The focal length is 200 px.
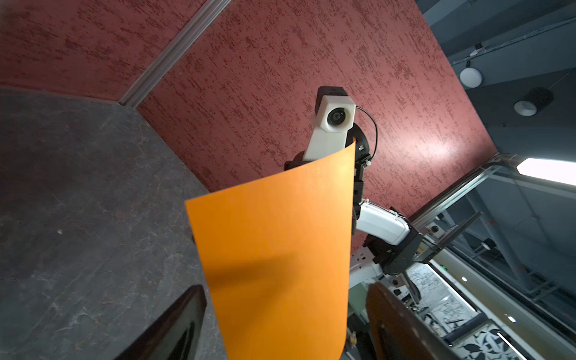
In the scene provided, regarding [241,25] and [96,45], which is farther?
[241,25]

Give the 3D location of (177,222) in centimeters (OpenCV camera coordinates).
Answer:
(-28.6, 11.0, 53.2)

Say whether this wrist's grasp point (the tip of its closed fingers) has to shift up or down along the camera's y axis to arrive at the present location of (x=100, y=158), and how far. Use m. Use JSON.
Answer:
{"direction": "up", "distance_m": 0.093}

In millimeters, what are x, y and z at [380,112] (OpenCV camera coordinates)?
(345, -225, 740)

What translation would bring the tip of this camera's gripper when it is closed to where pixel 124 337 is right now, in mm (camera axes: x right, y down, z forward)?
(-239, 170, 202)

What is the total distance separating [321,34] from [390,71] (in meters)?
0.268

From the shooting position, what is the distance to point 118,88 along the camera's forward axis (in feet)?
2.108

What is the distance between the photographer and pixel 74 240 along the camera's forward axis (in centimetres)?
32.3

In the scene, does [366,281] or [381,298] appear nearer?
[381,298]

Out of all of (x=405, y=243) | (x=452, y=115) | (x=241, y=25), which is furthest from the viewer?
(x=452, y=115)

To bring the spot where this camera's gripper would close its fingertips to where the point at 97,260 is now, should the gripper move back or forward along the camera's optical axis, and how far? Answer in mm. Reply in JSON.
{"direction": "forward", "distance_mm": 235}

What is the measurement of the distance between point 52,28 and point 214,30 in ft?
1.325

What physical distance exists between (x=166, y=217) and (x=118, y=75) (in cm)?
44.2

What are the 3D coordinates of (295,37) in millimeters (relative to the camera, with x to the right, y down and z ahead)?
(34, -447, 684)

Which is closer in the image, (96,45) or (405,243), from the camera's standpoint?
(405,243)

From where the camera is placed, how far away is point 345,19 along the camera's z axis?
674mm

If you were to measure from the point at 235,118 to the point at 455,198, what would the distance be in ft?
2.932

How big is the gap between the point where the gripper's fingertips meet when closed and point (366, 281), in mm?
488

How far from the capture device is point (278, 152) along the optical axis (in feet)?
2.517

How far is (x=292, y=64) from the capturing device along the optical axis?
2.302 ft

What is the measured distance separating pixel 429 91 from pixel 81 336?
103.3 centimetres

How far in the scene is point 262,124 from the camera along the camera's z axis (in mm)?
745

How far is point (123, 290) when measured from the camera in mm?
334

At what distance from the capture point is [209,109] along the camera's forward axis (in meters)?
0.731

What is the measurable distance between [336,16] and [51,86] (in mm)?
811

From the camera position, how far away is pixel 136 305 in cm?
33.6

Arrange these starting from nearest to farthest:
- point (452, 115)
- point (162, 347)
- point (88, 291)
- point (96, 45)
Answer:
1. point (162, 347)
2. point (88, 291)
3. point (96, 45)
4. point (452, 115)
